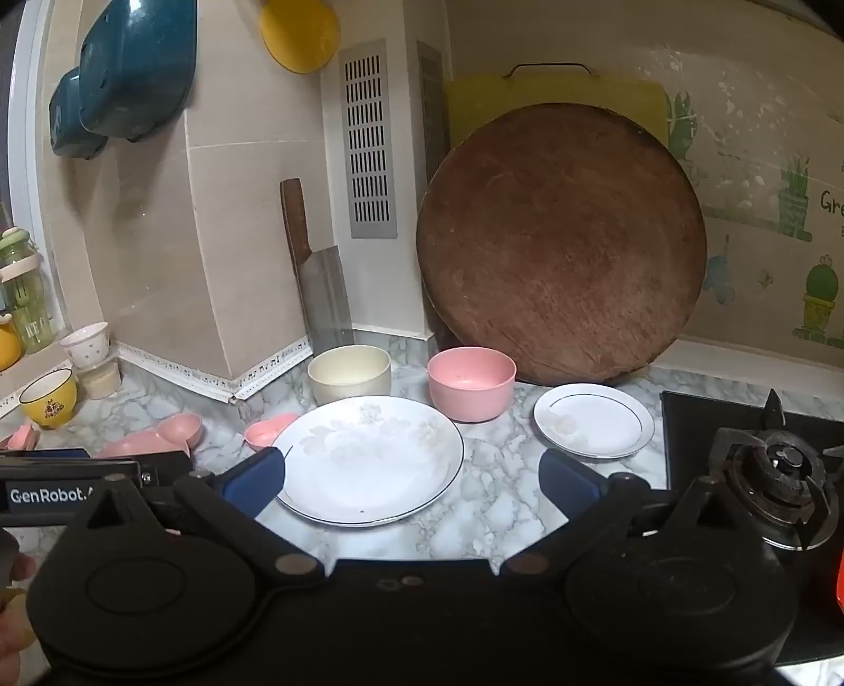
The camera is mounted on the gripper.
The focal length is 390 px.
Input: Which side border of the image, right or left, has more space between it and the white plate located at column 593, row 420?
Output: left
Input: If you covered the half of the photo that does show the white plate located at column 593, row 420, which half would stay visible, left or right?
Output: left
